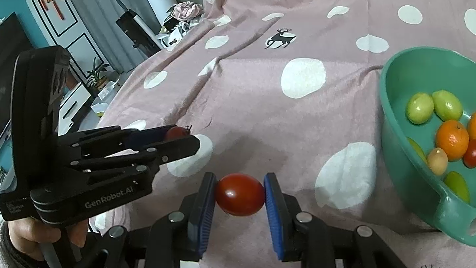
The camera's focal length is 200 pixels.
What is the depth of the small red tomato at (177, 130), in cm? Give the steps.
True size ≈ 2.4 cm
Opposite edges: (165, 134), (190, 128)
Size in pixels = √((190 - 165)² + (134 - 128)²) = 26 px
Distance = focal length × true size / size in pixels = 200 × 2.4 / 26 = 18.5 cm
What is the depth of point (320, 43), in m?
0.35
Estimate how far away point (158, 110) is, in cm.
38.0
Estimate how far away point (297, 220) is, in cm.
7.6
